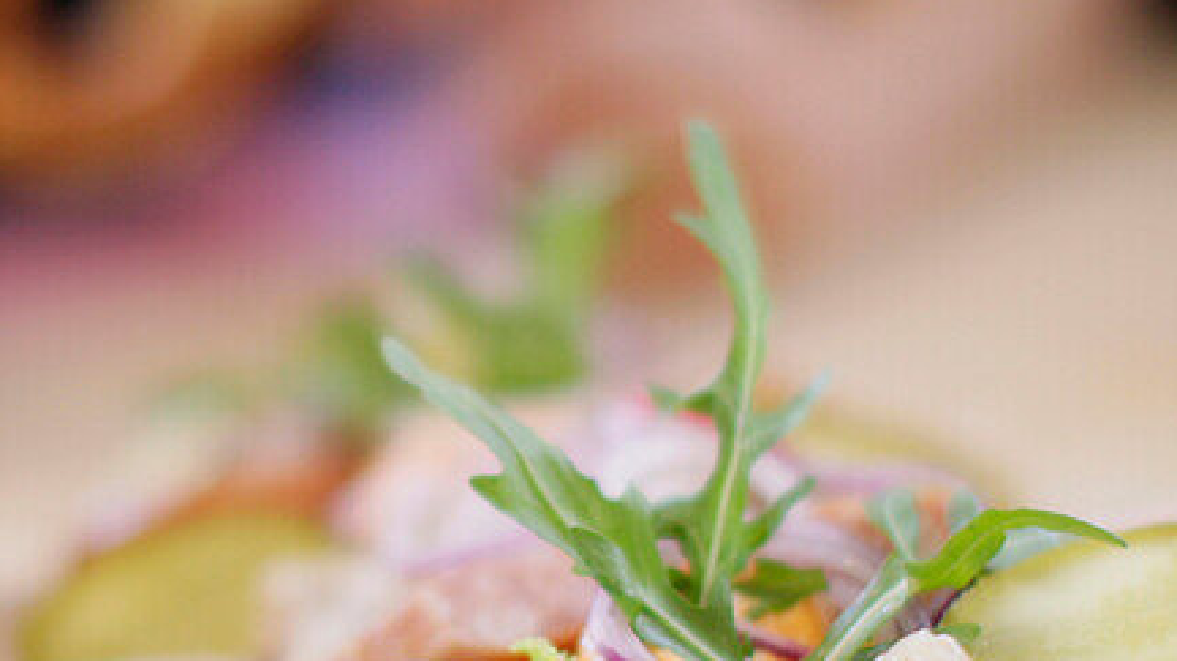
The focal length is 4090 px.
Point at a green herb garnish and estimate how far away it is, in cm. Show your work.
Position in the image: (724, 515)
Endpoints: (384, 341), (898, 616)
Apparent size = sqrt((898 - 384)**2 + (616 - 341)**2) = 583 px
Physical size ~ 7.5 cm
Depth = focal length * physical size / apparent size = 4090 * 7.5 / 583 = 52.6 cm
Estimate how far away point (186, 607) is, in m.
0.695
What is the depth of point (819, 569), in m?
0.547
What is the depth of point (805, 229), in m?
1.096
